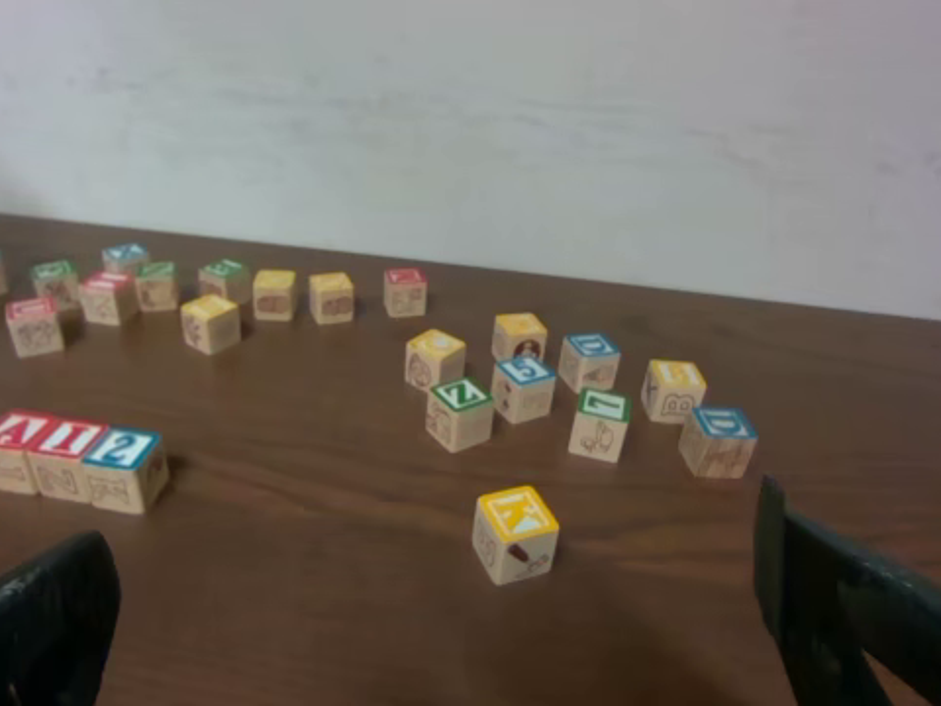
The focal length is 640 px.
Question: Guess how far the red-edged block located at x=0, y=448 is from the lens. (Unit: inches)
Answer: ~12.6 inches

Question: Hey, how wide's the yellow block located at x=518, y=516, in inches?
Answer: ~1.1 inches

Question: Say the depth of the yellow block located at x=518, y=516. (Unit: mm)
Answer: ~298 millimeters

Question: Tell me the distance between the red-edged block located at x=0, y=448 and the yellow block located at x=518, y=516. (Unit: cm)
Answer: ~26.2 centimeters

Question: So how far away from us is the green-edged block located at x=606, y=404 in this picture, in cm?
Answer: ~38.1 centimeters

